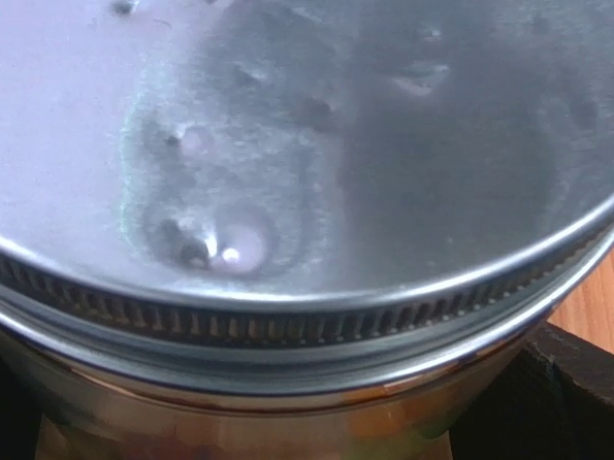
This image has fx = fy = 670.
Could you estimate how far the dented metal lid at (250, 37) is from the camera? 5.9 cm
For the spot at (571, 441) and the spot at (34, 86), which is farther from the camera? the spot at (571, 441)
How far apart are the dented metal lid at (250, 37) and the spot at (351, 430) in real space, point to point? 3.9 cm
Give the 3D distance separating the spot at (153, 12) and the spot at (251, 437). 4.1 cm
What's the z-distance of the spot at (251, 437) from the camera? 6.5 cm
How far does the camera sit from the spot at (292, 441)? 6.8 cm
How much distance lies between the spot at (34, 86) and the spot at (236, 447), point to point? 4.0 cm
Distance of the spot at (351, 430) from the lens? 6.8 cm
